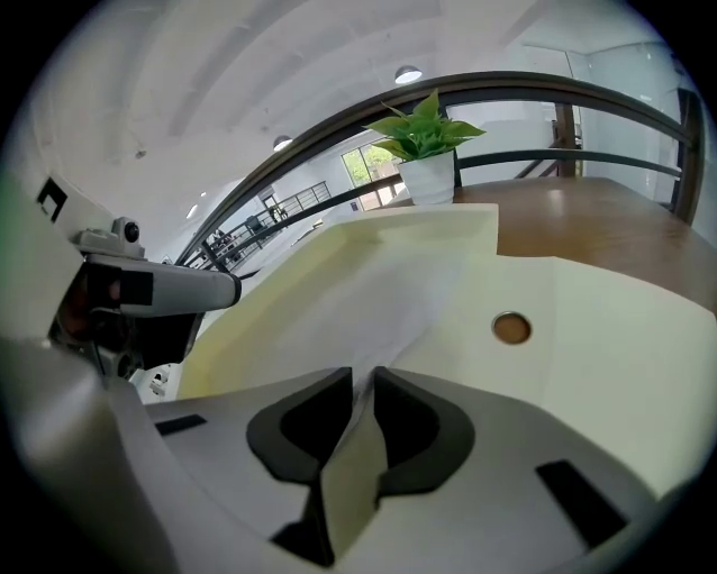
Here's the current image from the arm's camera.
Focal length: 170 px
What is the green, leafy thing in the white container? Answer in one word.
Plant
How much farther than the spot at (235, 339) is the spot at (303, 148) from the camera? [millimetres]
251
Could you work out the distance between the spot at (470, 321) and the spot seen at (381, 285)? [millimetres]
90
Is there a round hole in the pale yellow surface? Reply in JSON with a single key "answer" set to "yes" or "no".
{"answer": "yes"}
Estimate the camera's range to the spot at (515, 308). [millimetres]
97
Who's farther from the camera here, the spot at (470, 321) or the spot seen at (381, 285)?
spot seen at (381, 285)
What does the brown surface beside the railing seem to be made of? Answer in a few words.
Brown wood
